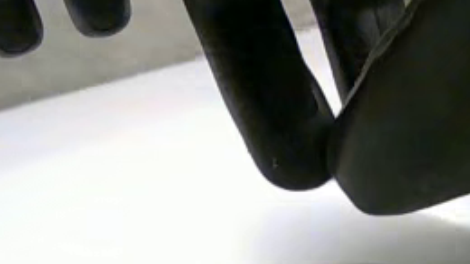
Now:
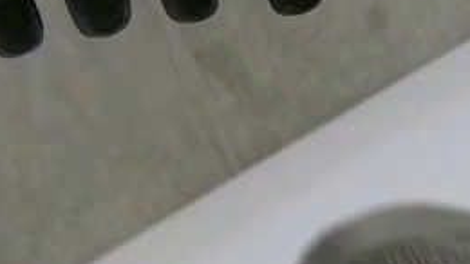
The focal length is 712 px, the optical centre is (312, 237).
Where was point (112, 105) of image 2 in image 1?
out of view
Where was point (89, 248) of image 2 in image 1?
out of view
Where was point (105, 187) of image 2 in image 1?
out of view
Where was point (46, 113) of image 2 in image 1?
out of view
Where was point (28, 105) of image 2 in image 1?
out of view
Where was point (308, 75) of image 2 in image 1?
out of view
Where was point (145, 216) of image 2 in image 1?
out of view
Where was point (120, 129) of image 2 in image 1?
out of view
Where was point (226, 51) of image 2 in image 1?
out of view
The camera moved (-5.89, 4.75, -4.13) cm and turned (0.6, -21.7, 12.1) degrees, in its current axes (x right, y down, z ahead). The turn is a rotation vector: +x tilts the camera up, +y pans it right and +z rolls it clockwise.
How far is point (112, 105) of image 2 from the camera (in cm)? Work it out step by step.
Match in image 1: out of view, so can't triangulate
Depth by eye ≈ 63.0 cm
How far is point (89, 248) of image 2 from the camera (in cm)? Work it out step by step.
Match in image 1: out of view, so can't triangulate
Depth by eye ≈ 63.7 cm
